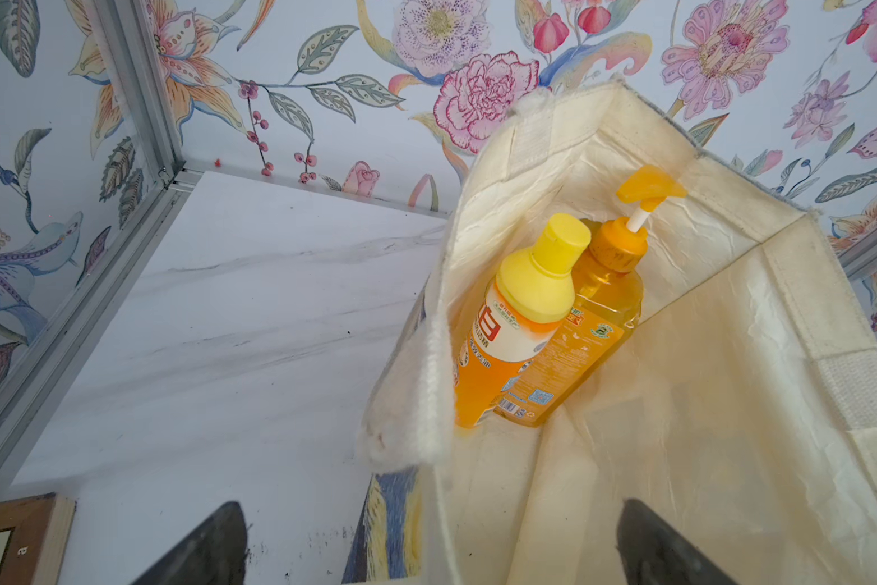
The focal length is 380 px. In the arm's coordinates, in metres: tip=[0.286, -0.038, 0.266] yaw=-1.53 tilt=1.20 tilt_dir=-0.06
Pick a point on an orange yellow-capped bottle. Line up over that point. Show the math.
Orange yellow-capped bottle: at (527, 305)
Spot straight below the gripper: (434, 523)
Gap right in the image: about 0.073 m
Gap up in the image: about 0.133 m
Image right, in the arm's axes = (cos(yaw), sin(yaw)) = (cos(-1.53), sin(-1.53)) = (0.041, -0.999)
Image up, in the arm's axes = (-sin(yaw), cos(yaw)) = (0.999, 0.041)
Move = gap right * image right + gap up * image up = 0.073 * (0.041, -0.999) + 0.133 * (0.999, 0.041) = (0.136, -0.067) m
Goal = tip + move = (0.286, -0.038) + (0.136, -0.067) = (0.422, -0.105) m
Distance to move = sqrt(0.136^2 + (-0.067)^2) = 0.152 m
Lined up before moving (within 0.02 m)? 0.152 >= 0.02, so no
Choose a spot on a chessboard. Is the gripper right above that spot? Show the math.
Chessboard: at (11, 564)
Spot straight below the gripper: (434, 523)
Gap right in the image: about -0.214 m
Gap up in the image: about 0.018 m (measured in the arm's xy plane; from this camera angle, the point appears below the landing spot)
Image right, in the arm's axes = (cos(yaw), sin(yaw)) = (cos(-1.53), sin(-1.53)) = (0.041, -0.999)
Image up, in the arm's axes = (-sin(yaw), cos(yaw)) = (0.999, 0.041)
Move = gap right * image right + gap up * image up = -0.214 * (0.041, -0.999) + 0.018 * (0.999, 0.041) = (0.009, 0.215) m
Goal = tip + move = (0.286, -0.038) + (0.009, 0.215) = (0.295, 0.177) m
Distance to move = sqrt(0.009^2 + 0.215^2) = 0.215 m
Lined up (within 0.02 m)? 0.215 >= 0.02, so no
